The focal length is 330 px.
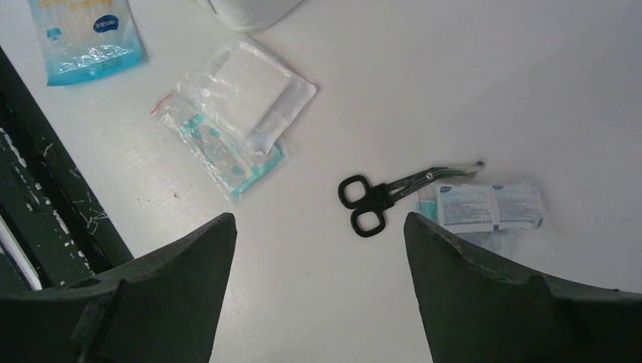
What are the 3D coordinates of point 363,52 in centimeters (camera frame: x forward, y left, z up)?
(32.9, -4.0, 13.1)

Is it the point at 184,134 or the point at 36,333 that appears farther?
the point at 184,134

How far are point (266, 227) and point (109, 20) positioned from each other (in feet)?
0.84

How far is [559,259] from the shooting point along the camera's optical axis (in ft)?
1.07

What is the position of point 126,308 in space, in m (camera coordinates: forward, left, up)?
(0.065, 0.040, -0.026)

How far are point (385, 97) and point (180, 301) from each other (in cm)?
28.5

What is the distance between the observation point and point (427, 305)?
11.9 cm

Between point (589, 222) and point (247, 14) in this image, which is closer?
point (247, 14)

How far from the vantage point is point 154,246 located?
325mm

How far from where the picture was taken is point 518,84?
0.33m

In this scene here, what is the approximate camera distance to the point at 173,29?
32.7cm

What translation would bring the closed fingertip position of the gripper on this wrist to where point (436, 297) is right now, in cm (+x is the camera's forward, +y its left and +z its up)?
(-4.0, -4.0, -2.2)

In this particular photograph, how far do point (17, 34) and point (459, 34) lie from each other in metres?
0.45

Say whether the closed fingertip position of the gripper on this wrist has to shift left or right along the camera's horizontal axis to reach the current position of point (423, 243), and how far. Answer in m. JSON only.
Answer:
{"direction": "right", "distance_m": 0.039}

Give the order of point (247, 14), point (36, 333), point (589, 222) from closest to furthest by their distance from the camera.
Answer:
1. point (36, 333)
2. point (247, 14)
3. point (589, 222)

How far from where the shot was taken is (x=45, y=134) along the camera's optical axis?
0.33 metres

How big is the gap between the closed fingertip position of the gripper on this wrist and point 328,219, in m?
0.18

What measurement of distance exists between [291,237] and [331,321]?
0.09 meters

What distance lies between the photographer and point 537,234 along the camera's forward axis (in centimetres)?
32.6

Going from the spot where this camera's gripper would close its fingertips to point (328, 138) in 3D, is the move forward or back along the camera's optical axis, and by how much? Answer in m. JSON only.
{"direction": "forward", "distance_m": 0.177}

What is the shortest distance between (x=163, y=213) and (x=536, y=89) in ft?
1.31

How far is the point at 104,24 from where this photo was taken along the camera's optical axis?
0.32 meters

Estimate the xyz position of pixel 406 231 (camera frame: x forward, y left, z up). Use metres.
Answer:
(0.146, -0.037, -0.022)

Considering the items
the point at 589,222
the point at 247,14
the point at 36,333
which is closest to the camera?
the point at 36,333

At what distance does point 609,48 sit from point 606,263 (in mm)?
220

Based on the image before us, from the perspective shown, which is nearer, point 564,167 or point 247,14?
point 247,14

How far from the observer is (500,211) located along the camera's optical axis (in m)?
0.30
